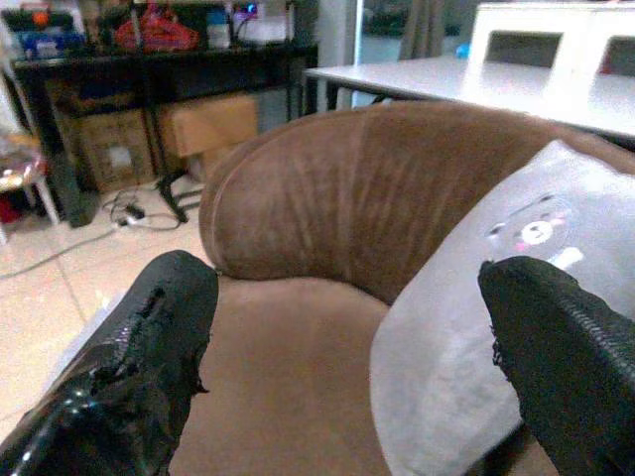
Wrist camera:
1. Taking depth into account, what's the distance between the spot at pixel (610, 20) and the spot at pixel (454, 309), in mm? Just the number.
1170
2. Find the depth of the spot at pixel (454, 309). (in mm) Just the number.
422
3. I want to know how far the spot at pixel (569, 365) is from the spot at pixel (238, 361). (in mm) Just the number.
605
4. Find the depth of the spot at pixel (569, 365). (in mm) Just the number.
73
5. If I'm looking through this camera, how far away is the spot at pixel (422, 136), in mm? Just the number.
735
